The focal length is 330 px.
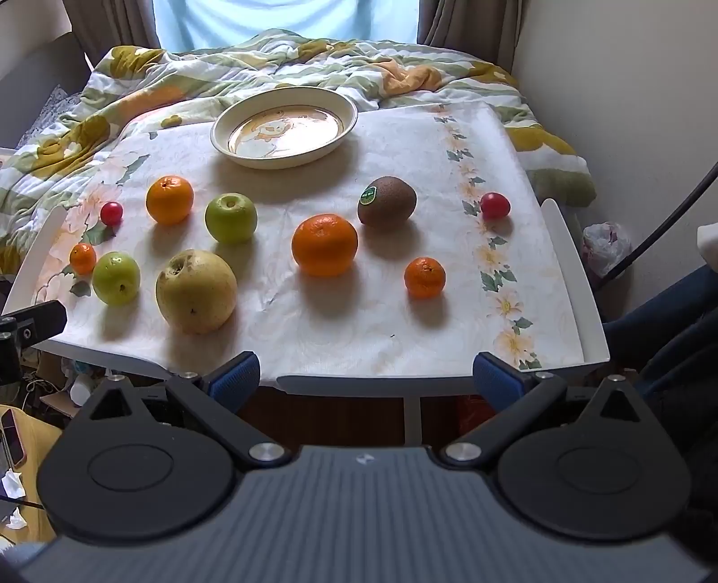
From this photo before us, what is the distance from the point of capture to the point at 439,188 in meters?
0.36

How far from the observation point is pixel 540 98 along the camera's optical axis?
3.131 ft

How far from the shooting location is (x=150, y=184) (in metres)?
0.36

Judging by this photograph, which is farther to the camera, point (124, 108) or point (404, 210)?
point (124, 108)

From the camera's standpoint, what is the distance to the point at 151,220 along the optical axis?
1.074 ft

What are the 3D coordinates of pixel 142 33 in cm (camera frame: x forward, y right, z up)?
(95.1, -100.7, 111.1)

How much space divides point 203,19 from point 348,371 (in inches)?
67.65

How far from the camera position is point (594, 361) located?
0.22 meters

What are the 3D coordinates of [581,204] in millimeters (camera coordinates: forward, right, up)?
(558, 439, 148)

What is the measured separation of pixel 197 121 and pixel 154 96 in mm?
250

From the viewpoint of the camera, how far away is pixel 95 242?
31.0cm

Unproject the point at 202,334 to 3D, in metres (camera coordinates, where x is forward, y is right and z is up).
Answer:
(0.256, -0.135, -0.048)

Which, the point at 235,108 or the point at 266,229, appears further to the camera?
the point at 235,108

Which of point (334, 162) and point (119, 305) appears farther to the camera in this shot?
point (334, 162)

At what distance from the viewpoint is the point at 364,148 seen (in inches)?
15.61

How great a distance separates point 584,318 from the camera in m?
0.25

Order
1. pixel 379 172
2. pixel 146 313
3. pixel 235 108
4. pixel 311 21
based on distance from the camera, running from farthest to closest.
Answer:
1. pixel 311 21
2. pixel 235 108
3. pixel 379 172
4. pixel 146 313

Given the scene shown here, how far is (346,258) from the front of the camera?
27.5 centimetres

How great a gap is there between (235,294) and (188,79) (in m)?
0.91

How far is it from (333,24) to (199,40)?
66.4 cm

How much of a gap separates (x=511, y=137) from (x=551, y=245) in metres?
0.40

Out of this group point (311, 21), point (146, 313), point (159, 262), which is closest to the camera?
point (146, 313)

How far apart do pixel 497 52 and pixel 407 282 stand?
1.42 meters
